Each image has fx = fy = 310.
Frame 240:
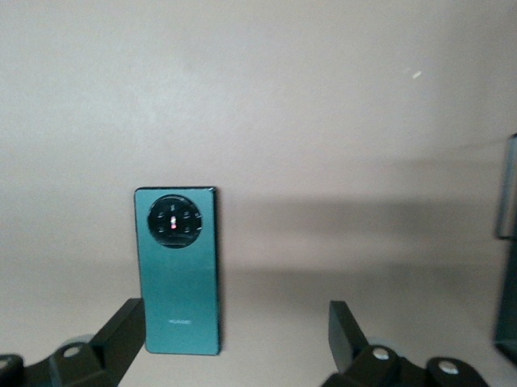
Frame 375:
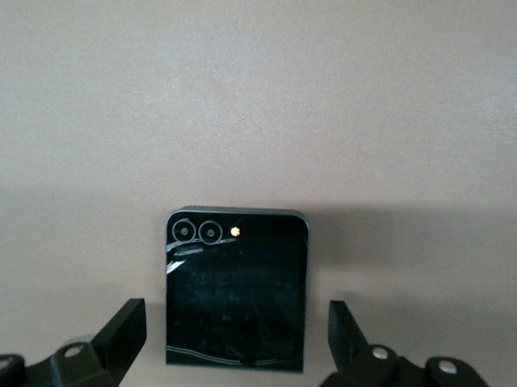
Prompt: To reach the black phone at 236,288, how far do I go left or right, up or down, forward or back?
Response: 0.1 cm to the left; 1.4 cm up; 0.7 cm back.

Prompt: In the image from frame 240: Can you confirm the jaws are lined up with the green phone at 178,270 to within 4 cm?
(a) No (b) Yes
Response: (a) No

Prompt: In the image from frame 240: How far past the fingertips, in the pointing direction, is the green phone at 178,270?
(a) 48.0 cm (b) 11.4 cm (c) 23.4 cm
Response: (b) 11.4 cm

